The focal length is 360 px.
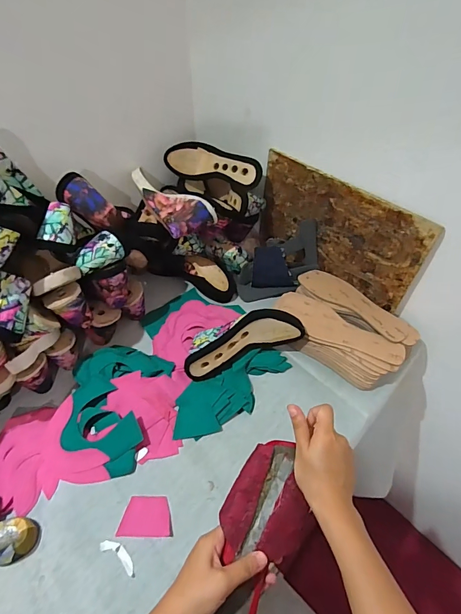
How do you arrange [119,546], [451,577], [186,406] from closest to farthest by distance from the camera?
[119,546]
[186,406]
[451,577]

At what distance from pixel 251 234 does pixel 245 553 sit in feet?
2.389

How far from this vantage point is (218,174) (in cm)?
82.3

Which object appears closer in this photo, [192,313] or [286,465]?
[286,465]

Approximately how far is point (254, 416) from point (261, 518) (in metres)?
0.256

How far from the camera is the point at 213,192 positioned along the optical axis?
93.7 cm

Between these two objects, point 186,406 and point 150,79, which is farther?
point 150,79

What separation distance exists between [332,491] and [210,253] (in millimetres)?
587

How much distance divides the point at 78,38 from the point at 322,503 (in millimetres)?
784

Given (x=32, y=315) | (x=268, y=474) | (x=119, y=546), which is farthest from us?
(x=32, y=315)

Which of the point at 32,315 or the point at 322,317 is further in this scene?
the point at 322,317

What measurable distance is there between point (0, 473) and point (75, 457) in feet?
0.380

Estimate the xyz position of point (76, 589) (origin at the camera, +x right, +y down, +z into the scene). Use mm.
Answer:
(-207, 379, 490)

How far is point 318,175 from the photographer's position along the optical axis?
0.709m

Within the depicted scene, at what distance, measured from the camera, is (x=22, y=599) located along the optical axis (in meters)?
0.482

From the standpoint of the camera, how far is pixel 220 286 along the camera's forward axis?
2.652 feet

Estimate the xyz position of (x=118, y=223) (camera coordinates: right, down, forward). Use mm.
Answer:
(-225, -167, 734)

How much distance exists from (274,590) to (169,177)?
3.905 feet

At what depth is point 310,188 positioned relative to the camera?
29.03 inches

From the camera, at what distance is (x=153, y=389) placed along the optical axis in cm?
66.3

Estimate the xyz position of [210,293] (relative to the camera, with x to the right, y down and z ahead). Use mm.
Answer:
(-46, -30, 832)

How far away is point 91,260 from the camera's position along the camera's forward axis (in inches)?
25.01

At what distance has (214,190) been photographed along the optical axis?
93.5cm
